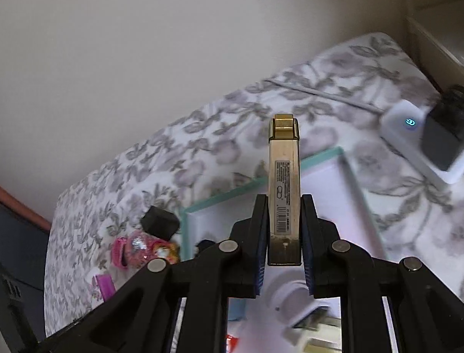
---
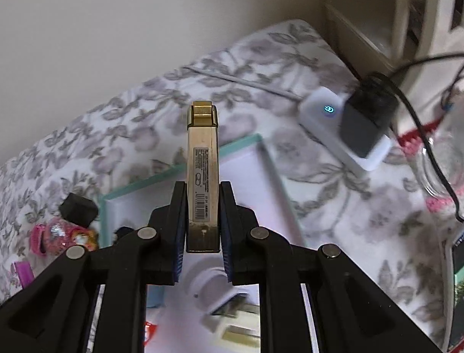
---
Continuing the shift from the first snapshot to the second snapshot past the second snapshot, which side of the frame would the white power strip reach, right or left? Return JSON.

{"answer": "left"}

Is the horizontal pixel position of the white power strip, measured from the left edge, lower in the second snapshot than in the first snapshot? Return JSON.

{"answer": "yes"}

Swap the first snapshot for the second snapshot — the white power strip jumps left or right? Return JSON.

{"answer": "left"}

